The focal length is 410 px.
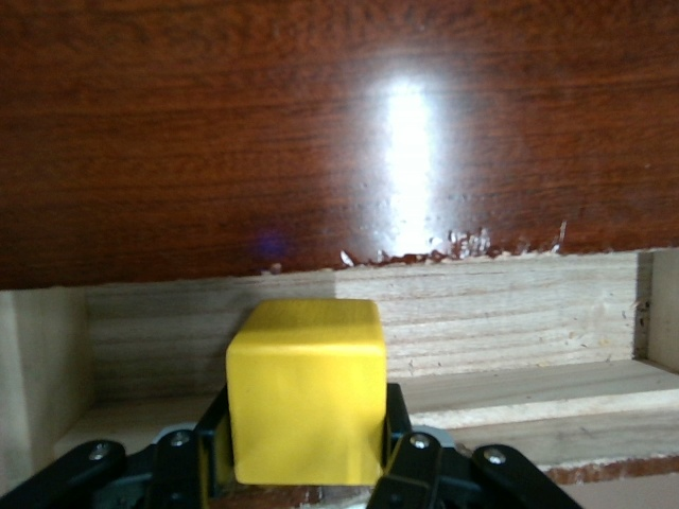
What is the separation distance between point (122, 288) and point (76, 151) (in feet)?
0.341

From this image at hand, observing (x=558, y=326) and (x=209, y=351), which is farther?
(x=558, y=326)

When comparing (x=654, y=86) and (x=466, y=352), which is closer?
(x=654, y=86)

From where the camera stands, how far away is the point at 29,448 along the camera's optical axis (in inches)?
5.92

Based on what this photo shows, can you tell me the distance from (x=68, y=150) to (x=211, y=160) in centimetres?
3.8

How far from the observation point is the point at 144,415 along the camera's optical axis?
0.188 m

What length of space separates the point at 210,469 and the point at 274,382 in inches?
1.19

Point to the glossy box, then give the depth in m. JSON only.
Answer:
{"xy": [404, 137], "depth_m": 0.121}

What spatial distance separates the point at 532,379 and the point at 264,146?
18.4 centimetres

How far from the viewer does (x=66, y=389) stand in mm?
175

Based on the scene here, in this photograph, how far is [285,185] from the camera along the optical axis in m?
0.117

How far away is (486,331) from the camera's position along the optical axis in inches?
8.78

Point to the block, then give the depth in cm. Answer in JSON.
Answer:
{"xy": [307, 390], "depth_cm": 12.6}

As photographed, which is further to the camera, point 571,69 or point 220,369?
point 220,369

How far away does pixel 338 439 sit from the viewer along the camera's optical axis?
0.128 m

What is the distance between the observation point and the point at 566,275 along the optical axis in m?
0.225

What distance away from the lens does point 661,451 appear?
167 mm

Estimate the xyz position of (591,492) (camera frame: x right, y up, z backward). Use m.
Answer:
(0.152, -0.144, -0.248)

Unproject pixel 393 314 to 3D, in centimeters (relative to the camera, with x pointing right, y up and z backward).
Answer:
(2.7, -3.1, -21.5)
